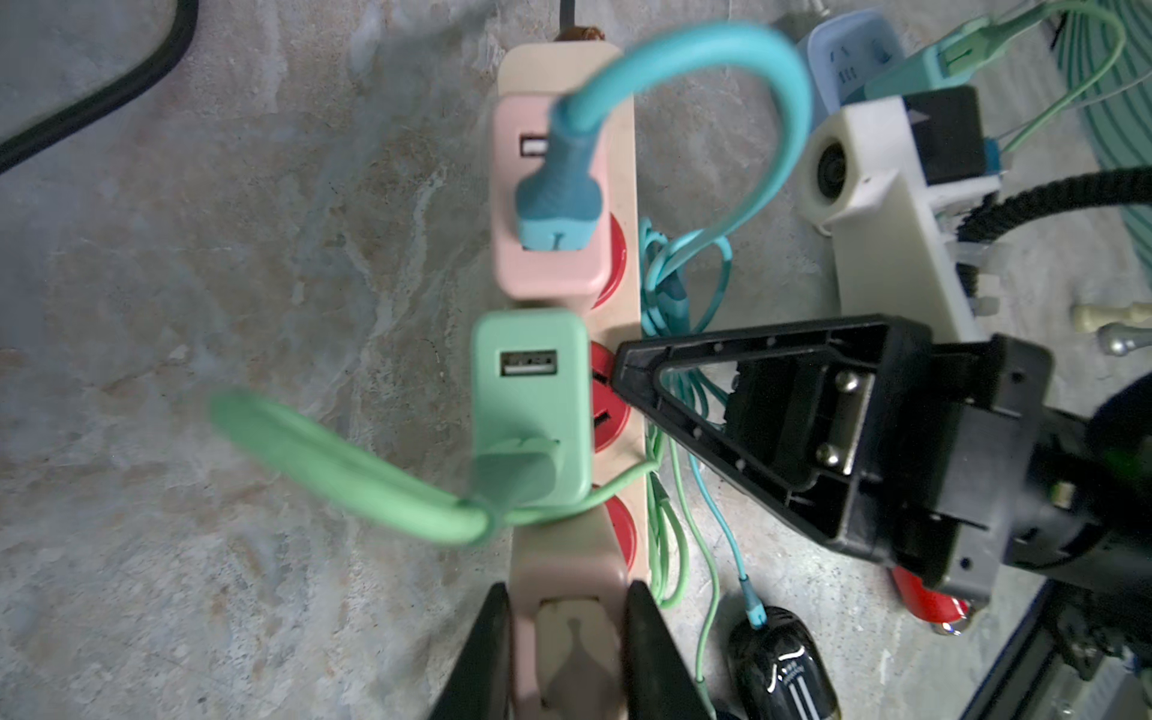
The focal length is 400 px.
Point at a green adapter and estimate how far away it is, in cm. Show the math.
Location: (530, 346)
Edges: (473, 412), (591, 414)
Span in the image = sqrt((591 - 473)^2 + (414 - 412)^2) = 118 px
Real span ≈ 2.7 cm
Depth = focal length * real span / span in the image = 400 * 2.7 / 118 = 9.2 cm
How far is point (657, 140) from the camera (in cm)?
25.5
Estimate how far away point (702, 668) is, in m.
0.25
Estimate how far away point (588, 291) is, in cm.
9.2
